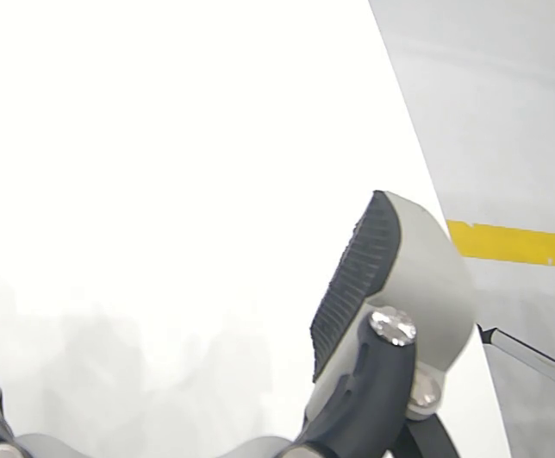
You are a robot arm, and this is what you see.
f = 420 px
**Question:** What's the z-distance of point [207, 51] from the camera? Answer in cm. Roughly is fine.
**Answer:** Measured from the camera, point [207, 51] is 28 cm away.

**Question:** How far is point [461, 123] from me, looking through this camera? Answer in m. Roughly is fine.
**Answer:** The z-distance from the camera to point [461, 123] is 1.38 m.

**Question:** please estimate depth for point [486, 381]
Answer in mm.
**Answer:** Seen from the camera, point [486, 381] lies at a depth of 236 mm.

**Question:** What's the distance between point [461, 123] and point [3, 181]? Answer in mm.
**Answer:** The distance separating point [461, 123] and point [3, 181] is roughly 1399 mm.

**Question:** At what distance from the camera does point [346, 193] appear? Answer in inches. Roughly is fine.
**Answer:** The distance between the lens and point [346, 193] is 10 in.

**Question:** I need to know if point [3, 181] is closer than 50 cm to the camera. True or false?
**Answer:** True

